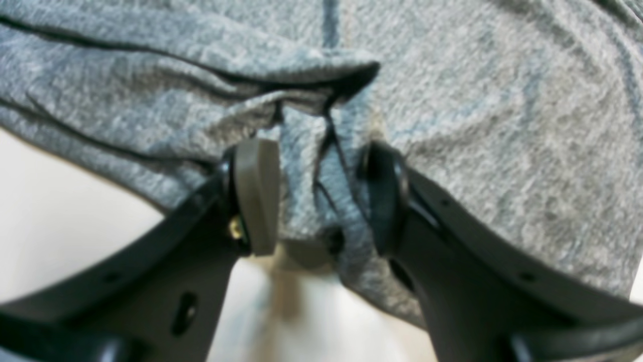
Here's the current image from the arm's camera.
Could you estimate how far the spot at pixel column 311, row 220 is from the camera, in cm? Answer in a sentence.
The camera's distance to the spot at pixel column 311, row 220 comes out to 12.8 centimetres.
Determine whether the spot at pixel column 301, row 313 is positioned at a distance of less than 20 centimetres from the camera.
yes
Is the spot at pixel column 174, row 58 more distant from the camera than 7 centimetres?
yes
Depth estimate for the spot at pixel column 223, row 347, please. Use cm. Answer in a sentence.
Looking through the camera, the spot at pixel column 223, row 347 is about 12.9 centimetres away.
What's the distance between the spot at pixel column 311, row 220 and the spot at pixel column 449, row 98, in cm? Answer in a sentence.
Between the spot at pixel column 311, row 220 and the spot at pixel column 449, row 98, the distance is 10.4 centimetres.
